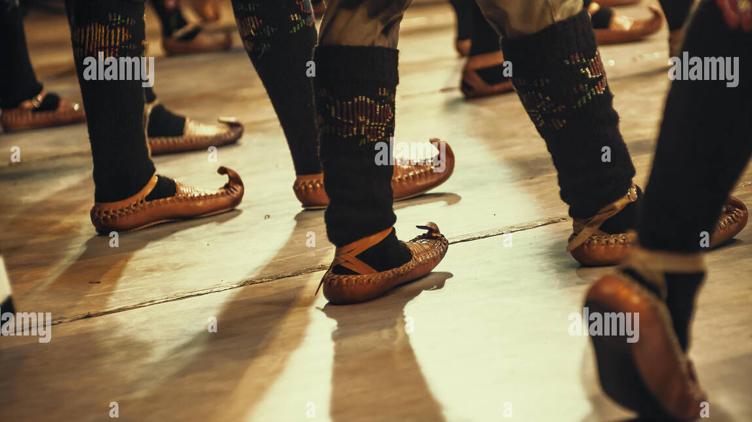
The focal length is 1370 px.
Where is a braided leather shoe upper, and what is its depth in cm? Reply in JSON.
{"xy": [401, 178], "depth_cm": 246.3}
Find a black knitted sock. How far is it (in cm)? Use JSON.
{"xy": [725, 107], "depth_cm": 151.3}
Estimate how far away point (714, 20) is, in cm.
152.2
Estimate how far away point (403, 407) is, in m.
1.68
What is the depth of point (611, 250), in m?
1.98
